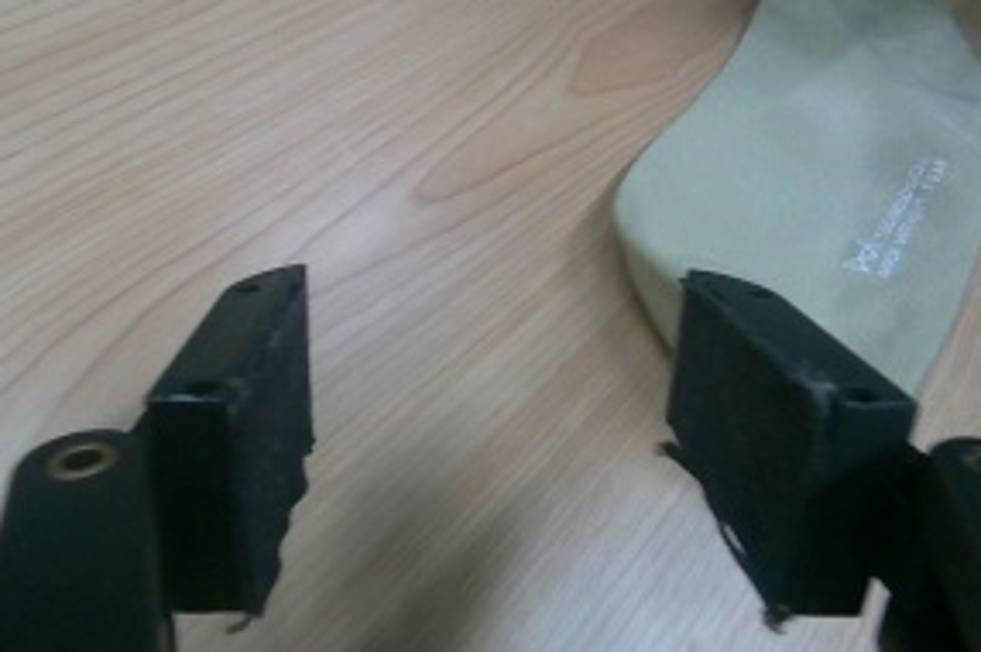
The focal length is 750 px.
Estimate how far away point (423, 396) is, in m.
0.137
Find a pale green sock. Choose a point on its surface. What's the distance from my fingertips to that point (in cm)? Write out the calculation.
Where the fingertips would meet: at (489, 352), depth ≈ 11.4 cm
Pale green sock: at (811, 190), depth ≈ 18.4 cm
Forward = object depth - fingertip depth = 18.4 - 11.4 = 7.0 cm
Right of the fingertips ≈ 8.6 cm
Down from the fingertips ≈ -3.5 cm
Straight-line distance = √(forward² + right² + down²) = √(7.0² + 8.6² + (-3.5)²) = 11.6 cm
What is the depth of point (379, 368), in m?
0.138
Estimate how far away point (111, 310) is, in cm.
13.3
